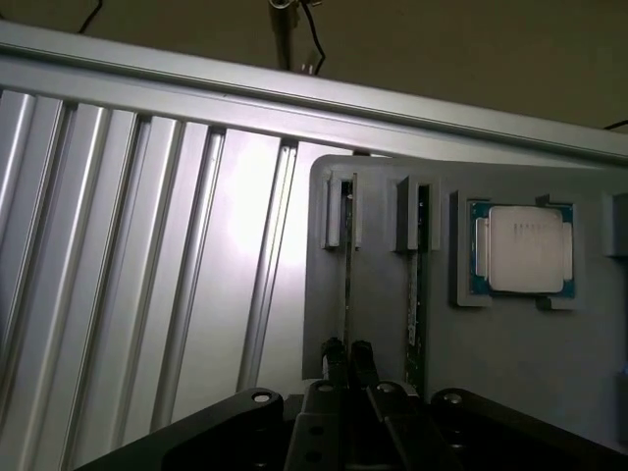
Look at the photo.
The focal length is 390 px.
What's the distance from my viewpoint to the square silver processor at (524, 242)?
Approximately 19.5 centimeters
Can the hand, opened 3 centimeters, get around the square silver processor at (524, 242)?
Nope
